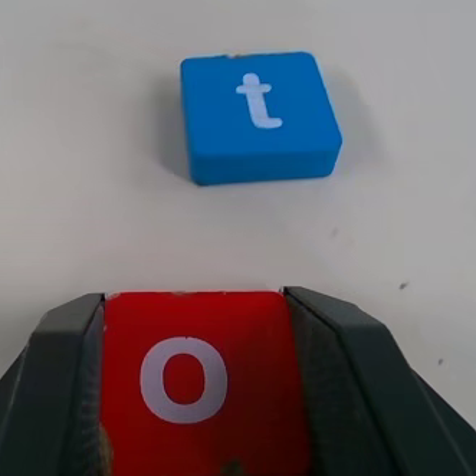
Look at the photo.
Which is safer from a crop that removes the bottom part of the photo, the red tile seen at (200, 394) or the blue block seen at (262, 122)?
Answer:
The blue block
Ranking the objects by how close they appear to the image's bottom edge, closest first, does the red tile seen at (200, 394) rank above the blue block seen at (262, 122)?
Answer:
Yes
